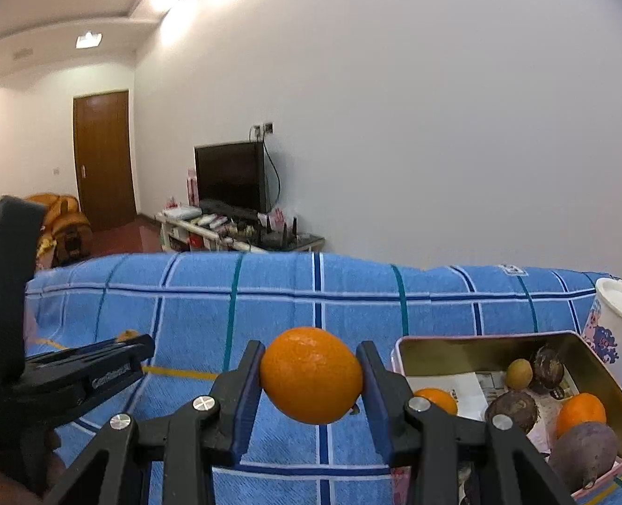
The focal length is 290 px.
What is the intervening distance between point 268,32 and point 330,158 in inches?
39.66

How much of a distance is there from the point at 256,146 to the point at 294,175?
28.5 centimetres

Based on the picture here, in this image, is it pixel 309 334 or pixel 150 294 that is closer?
pixel 309 334

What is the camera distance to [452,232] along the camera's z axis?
1131mm

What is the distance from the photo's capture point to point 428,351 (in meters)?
0.199

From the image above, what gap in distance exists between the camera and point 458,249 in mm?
1132

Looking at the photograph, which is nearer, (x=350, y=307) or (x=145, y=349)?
(x=145, y=349)

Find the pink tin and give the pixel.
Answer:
[603, 374]

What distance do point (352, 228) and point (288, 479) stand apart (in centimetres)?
138.0

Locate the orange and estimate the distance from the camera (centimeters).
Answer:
(311, 374), 9.2 centimeters

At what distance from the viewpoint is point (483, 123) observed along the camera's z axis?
91.1 cm

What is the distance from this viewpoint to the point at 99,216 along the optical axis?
3285 millimetres

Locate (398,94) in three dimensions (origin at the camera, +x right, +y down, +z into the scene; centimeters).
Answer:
(39.0, -71.6, 110.9)

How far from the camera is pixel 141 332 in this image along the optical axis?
235 mm

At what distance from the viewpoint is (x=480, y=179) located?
3.251 ft

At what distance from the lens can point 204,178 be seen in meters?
1.999

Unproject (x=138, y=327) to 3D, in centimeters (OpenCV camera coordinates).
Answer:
(-16.9, 7.0, 23.8)

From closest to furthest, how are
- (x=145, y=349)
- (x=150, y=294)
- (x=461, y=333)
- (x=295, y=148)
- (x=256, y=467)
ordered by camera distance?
(x=256, y=467) → (x=145, y=349) → (x=461, y=333) → (x=150, y=294) → (x=295, y=148)

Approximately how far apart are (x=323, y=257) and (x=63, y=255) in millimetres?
3196
